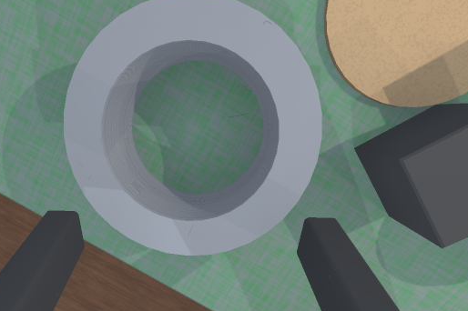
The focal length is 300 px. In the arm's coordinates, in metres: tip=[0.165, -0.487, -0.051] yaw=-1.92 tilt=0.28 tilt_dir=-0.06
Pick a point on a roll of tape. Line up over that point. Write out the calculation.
Roll of tape: pixel (119, 90)
Where the gripper would land: (191, 228)
Offset right in the image ≈ -0.036 m
Offset up in the image ≈ 0.060 m
Image right, in the arm's axes = (cos(yaw), sin(yaw)) = (cos(-1.92), sin(-1.92)) = (-0.342, -0.940)
Image up, in the arm's axes = (-sin(yaw), cos(yaw)) = (0.940, -0.342)
Move = offset right × image right + offset up × image up = -0.036 × (-0.342, -0.940) + 0.060 × (0.940, -0.342) = (0.069, 0.013) m
Target = tip + move = (0.165, -0.487) + (0.069, 0.013) = (0.234, -0.474) m
Length of the move = √(0.069² + 0.013²) = 0.070 m
Lined up before the move (within 0.02 m)? 0.070 ≥ 0.02, so no
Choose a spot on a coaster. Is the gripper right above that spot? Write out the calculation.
Coaster: pixel (406, 30)
Where the gripper would land: (191, 228)
Offset right in the image ≈ 0.101 m
Offset up in the image ≈ 0.094 m
Image right, in the arm's axes = (cos(yaw), sin(yaw)) = (cos(-1.92), sin(-1.92)) = (-0.342, -0.940)
Image up, in the arm's axes = (-sin(yaw), cos(yaw)) = (0.940, -0.342)
Move = offset right × image right + offset up × image up = 0.101 × (-0.342, -0.940) + 0.094 × (0.940, -0.342) = (0.054, -0.127) m
Target = tip + move = (0.165, -0.487) + (0.054, -0.127) = (0.219, -0.614) m
Length of the move = √(0.054² + (-0.127)²) = 0.138 m
Lined up (within 0.02 m)? 0.138 ≥ 0.02, so no
